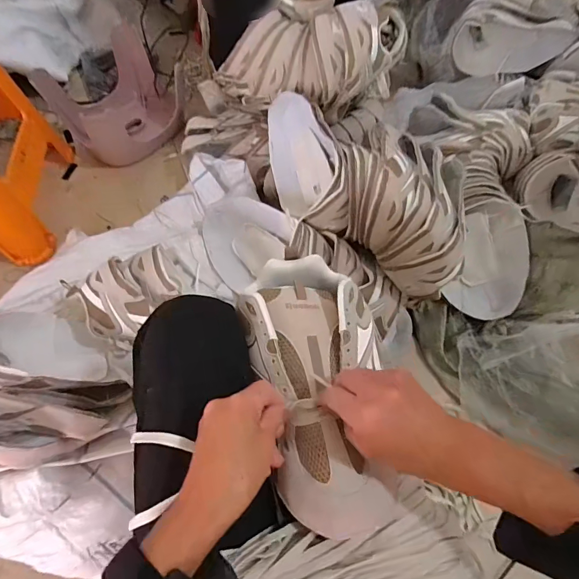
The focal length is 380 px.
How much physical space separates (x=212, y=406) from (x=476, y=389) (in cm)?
58.4

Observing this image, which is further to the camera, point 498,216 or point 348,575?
point 498,216

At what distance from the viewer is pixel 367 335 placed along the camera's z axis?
0.396m

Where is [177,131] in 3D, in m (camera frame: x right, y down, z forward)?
(-0.296, -0.416, 1.001)

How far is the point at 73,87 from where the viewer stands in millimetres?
1092

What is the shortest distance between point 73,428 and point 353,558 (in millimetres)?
420

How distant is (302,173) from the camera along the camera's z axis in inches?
31.07

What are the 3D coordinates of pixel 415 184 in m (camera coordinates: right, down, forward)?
(0.207, -0.172, 0.614)

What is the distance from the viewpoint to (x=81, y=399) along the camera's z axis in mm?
552

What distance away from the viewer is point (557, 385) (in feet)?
2.048

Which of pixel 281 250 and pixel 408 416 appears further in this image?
pixel 281 250

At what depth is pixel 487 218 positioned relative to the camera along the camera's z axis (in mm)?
752

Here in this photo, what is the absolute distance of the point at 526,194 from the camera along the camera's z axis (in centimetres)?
76.1

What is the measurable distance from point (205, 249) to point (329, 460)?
586mm

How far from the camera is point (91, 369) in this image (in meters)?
0.618

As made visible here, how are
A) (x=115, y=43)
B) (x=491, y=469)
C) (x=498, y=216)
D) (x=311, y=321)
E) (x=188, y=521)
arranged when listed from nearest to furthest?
(x=188, y=521)
(x=491, y=469)
(x=311, y=321)
(x=498, y=216)
(x=115, y=43)

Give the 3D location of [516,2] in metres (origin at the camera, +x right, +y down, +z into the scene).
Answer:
(0.490, -0.619, 0.803)

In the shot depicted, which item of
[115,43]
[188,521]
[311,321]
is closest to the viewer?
[188,521]

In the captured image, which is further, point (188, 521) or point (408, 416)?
point (408, 416)

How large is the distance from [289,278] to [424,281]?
0.312 meters

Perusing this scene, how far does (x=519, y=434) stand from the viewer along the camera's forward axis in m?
0.657

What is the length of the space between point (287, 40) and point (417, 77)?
52.2cm

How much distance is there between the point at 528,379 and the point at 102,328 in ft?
2.341
